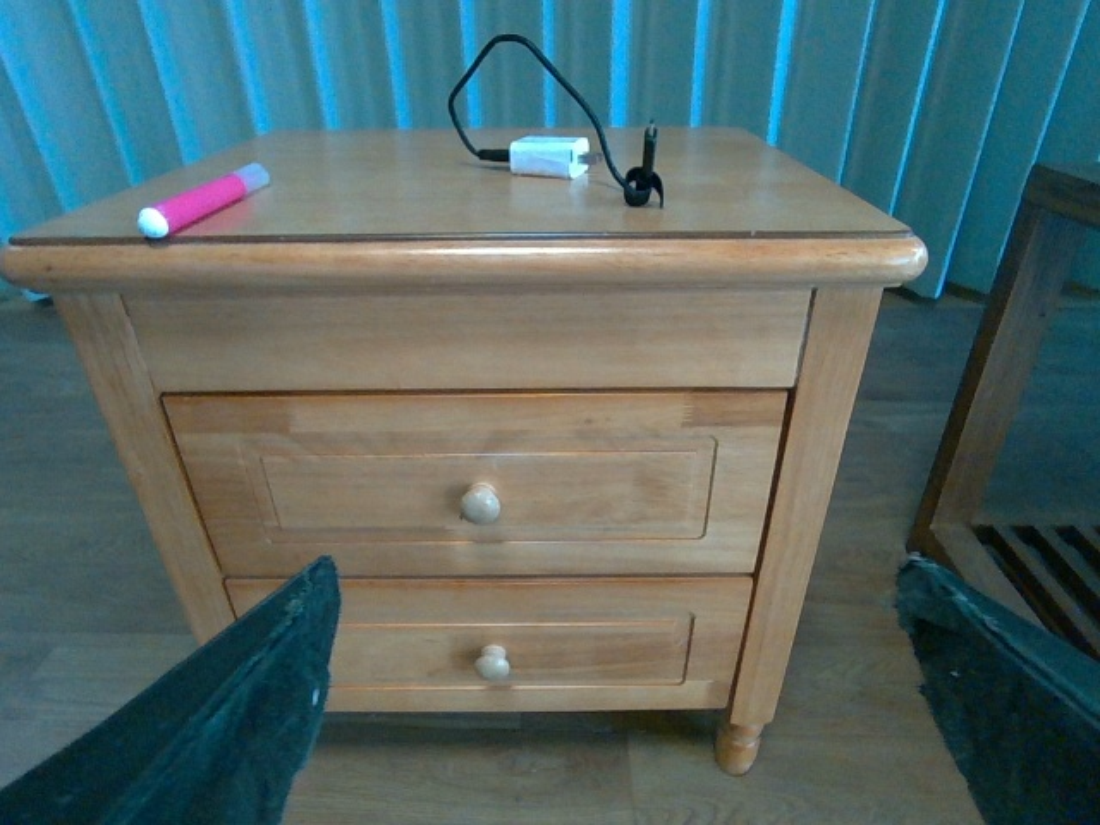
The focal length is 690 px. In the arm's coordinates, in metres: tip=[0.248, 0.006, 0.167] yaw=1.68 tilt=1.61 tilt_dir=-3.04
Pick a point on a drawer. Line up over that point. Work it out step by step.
Drawer: pixel (605, 482)
Where the gripper would land: below the image
Offset right in the image ≈ 0.020 m
Offset up in the image ≈ 0.286 m
Image right, in the arm's axes = (cos(yaw), sin(yaw)) = (cos(1.68), sin(1.68)) = (-0.109, 0.994)
Image up, in the arm's axes = (-sin(yaw), cos(yaw)) = (-0.994, -0.109)
Move = offset right × image right + offset up × image up = 0.020 × (-0.109, 0.994) + 0.286 × (-0.994, -0.109) = (-0.286, -0.011) m
Goal = tip + move = (0.248, 0.006) + (-0.286, -0.011) = (-0.038, -0.005) m
Distance to move = √((-0.286)² + (-0.011)²) = 0.286 m
Lined up before moving (within 0.02 m)? 0.286 ≥ 0.02, so no
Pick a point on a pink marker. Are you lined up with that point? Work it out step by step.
Pink marker: pixel (162, 219)
Where the gripper would land: below the image
Offset right in the image ≈ -0.204 m
Offset up in the image ≈ 0.270 m
Image right, in the arm's axes = (cos(yaw), sin(yaw)) = (cos(1.68), sin(1.68)) = (-0.109, 0.994)
Image up, in the arm's axes = (-sin(yaw), cos(yaw)) = (-0.994, -0.109)
Move = offset right × image right + offset up × image up = -0.204 × (-0.109, 0.994) + 0.270 × (-0.994, -0.109) = (-0.246, -0.232) m
Goal = tip + move = (0.248, 0.006) + (-0.246, -0.232) = (0.002, -0.226) m
Distance to move = √((-0.246)² + (-0.232)²) = 0.338 m
Lined up (within 0.02 m)? 0.338 ≥ 0.02, so no
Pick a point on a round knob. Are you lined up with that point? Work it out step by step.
Round knob: pixel (478, 502)
Where the gripper would land: below the image
Offset right in the image ≈ -0.059 m
Offset up in the image ≈ 0.273 m
Image right, in the arm's axes = (cos(yaw), sin(yaw)) = (cos(1.68), sin(1.68)) = (-0.109, 0.994)
Image up, in the arm's axes = (-sin(yaw), cos(yaw)) = (-0.994, -0.109)
Move = offset right × image right + offset up × image up = -0.059 × (-0.109, 0.994) + 0.273 × (-0.994, -0.109) = (-0.265, -0.088) m
Goal = tip + move = (0.248, 0.006) + (-0.265, -0.088) = (-0.017, -0.082) m
Distance to move = √((-0.265)² + (-0.088)²) = 0.279 m
Lined up (within 0.02 m)? 0.279 ≥ 0.02, so no
